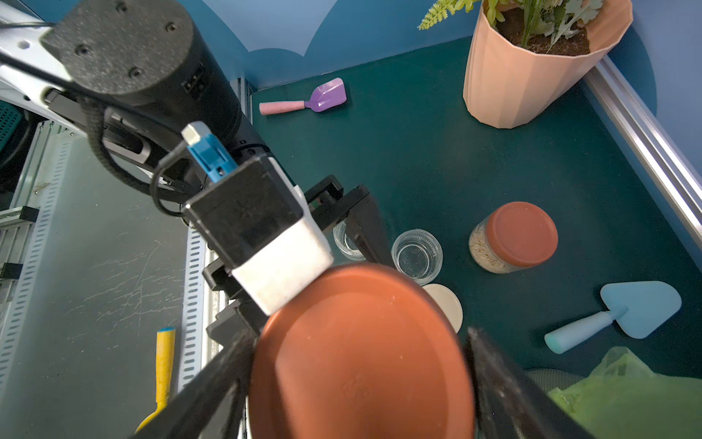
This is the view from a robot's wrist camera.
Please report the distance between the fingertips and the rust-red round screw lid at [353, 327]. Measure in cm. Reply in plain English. Straight-line range from the fingertips to the rust-red round screw lid at [353, 327]: 1.9 centimeters.
